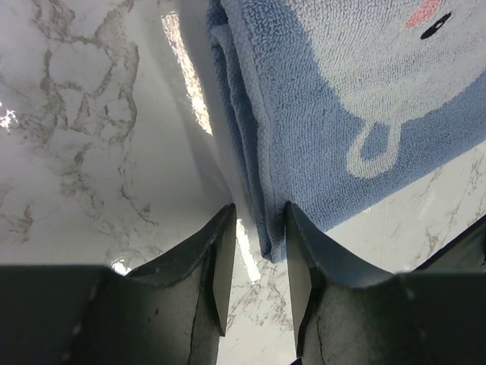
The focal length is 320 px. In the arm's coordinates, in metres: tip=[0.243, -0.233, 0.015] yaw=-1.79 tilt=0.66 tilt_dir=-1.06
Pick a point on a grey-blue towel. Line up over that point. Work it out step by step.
Grey-blue towel: at (362, 99)
Where the gripper would land: (258, 212)
Error right in the picture ≈ 0.050 m
Error up in the picture ≈ 0.049 m
Picture right, in the arm's axes = (cos(yaw), sin(yaw)) = (cos(-1.79), sin(-1.79)) = (-0.217, -0.976)
Picture up, in the arm's axes = (-sin(yaw), cos(yaw)) = (0.976, -0.217)
Move = error right × picture right + error up × picture up = 0.050 × (-0.217, -0.976) + 0.049 × (0.976, -0.217) = (0.037, -0.059) m
New position = tip + move = (0.243, -0.233) + (0.037, -0.059) = (0.280, -0.292) m
Length of the move = √(0.037² + (-0.059)²) = 0.070 m
Already lined up (within 0.02 m)? 0.070 ≥ 0.02, so no
